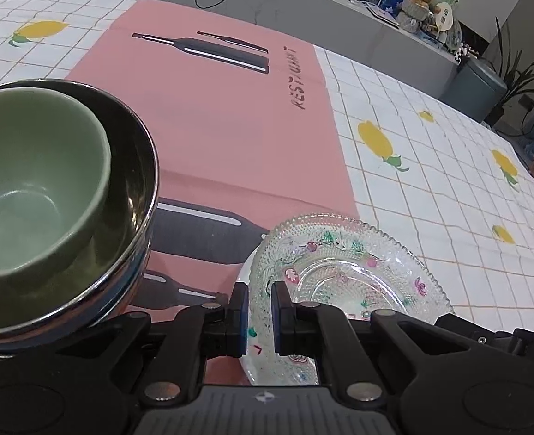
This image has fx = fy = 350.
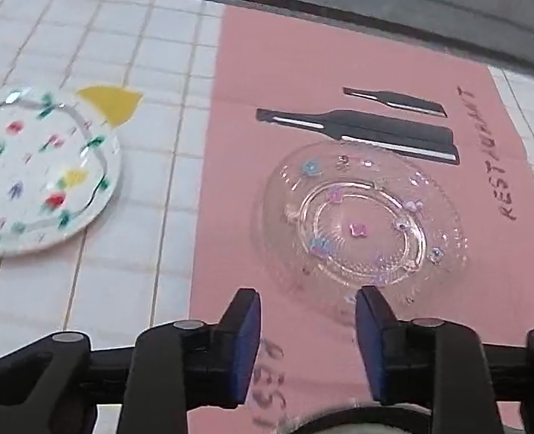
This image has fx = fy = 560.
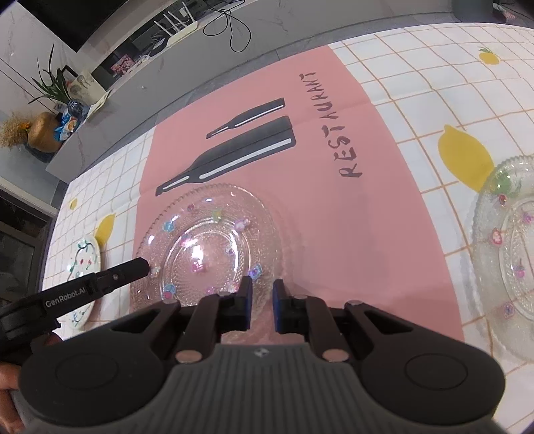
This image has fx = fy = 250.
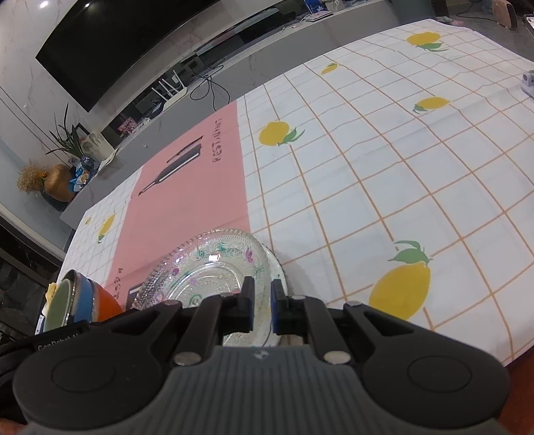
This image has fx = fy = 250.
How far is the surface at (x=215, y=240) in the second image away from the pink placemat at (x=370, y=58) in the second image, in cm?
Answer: 26.7 cm
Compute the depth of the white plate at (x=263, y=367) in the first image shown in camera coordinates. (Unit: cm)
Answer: 15.2 cm
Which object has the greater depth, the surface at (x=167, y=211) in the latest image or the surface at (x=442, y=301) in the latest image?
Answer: the surface at (x=167, y=211) in the latest image
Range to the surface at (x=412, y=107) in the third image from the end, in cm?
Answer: 47.7 cm
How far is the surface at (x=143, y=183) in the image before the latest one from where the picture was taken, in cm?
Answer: 30.4 cm
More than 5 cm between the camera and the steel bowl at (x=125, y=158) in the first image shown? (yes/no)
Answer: yes
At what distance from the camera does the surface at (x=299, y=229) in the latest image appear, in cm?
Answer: 23.0 cm
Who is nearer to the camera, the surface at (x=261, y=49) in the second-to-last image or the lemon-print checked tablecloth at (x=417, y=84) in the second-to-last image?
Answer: the lemon-print checked tablecloth at (x=417, y=84) in the second-to-last image
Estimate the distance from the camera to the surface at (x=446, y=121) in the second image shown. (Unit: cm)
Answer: 47.8 cm
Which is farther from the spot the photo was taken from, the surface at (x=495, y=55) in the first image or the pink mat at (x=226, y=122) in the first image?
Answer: the surface at (x=495, y=55) in the first image
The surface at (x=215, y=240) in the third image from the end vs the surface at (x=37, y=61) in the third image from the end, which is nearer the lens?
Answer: the surface at (x=215, y=240) in the third image from the end
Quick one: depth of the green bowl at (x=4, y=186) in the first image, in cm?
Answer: 13.3 cm
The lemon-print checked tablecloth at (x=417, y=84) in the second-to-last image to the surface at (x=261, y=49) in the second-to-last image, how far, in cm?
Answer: 113.1 cm
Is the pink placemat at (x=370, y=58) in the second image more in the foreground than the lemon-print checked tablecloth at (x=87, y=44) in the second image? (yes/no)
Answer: no
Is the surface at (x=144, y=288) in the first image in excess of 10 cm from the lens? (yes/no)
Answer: yes
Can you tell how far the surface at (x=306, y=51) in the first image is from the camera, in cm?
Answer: 48.5 cm
